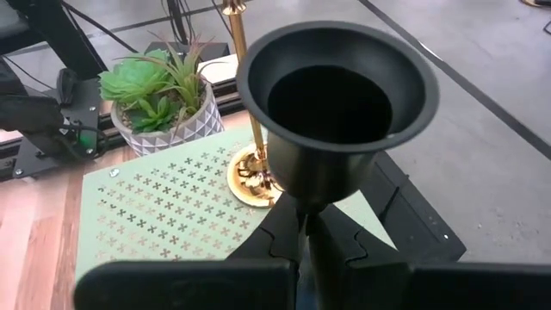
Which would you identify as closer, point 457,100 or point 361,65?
point 361,65

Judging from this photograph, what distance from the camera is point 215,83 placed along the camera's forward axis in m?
0.528

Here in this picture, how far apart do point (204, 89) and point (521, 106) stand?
1.857m

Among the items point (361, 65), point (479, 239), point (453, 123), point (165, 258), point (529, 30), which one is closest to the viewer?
point (361, 65)

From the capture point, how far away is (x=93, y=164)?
46.1cm

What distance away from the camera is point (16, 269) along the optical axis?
1.197 ft

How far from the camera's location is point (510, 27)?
1.952 meters

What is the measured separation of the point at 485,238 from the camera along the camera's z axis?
3.653 feet

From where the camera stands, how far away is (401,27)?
2050 millimetres

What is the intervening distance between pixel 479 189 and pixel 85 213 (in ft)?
4.834

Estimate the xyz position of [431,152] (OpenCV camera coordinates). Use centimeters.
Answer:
(77.0, -1.6, 137.7)

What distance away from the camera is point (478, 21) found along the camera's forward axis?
202.1 centimetres

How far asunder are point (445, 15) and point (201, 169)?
8.284 feet

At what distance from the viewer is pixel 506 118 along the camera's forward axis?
1.475 meters

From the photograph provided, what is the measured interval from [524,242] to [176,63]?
4.637 feet

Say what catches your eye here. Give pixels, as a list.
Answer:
- black candle stick holder [336,96]

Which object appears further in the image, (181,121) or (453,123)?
(453,123)

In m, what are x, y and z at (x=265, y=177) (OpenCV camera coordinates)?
(-0.008, 0.017, 0.226)
